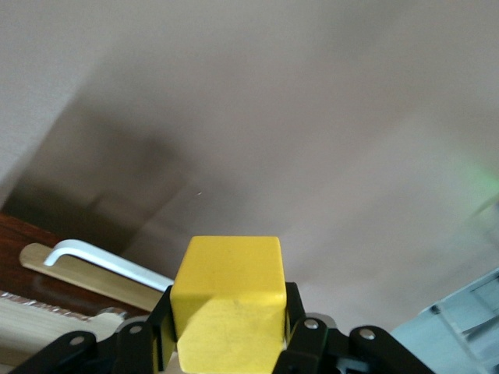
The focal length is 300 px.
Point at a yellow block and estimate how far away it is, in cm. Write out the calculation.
Location: (228, 298)
Edges: (171, 304), (285, 304)
Size in pixels = 285 - 171 = 114 px
Real size ~ 5.0 cm
Depth = focal length * real size / size in pixels = 300 * 5.0 / 114 = 13.2 cm
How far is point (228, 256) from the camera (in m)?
0.16
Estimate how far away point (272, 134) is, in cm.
40.0
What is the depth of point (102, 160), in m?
0.39
